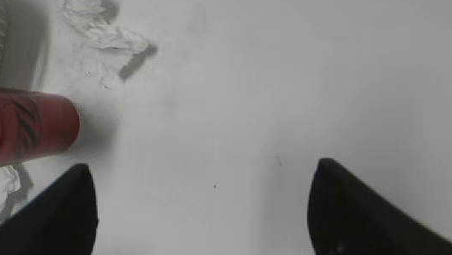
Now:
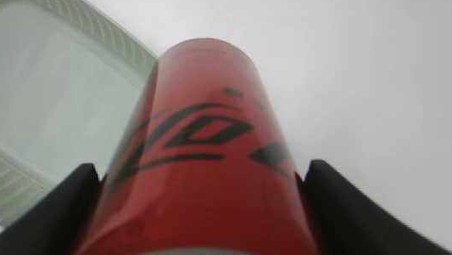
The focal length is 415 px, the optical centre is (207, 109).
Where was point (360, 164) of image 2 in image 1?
out of view
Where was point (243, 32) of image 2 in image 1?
out of view
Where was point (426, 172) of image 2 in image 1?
out of view
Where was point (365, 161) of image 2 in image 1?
out of view
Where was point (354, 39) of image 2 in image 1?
out of view
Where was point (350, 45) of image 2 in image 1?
out of view
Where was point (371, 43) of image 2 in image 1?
out of view
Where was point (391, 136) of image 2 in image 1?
out of view
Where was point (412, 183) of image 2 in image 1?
out of view
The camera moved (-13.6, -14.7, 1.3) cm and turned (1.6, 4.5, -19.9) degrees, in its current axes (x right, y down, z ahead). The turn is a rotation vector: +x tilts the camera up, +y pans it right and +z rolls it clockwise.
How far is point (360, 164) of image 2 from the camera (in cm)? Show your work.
Same point in image 1: out of view, so can't triangulate
Depth by eye: about 37.4 cm
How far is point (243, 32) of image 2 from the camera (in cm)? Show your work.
Same point in image 1: out of view, so can't triangulate
Depth by eye: about 37.3 cm
